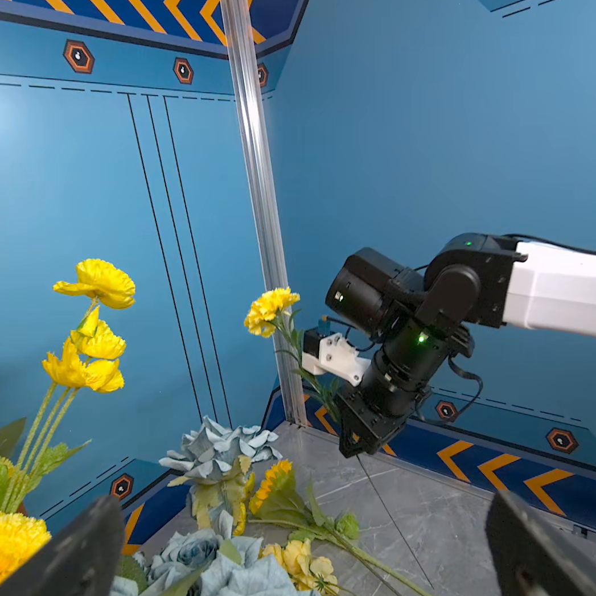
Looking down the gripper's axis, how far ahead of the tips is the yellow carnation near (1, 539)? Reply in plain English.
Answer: Estimated 4.9 in.
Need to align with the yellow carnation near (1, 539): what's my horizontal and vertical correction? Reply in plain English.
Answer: Adjust 9.5 in to the left and 8.2 in down.
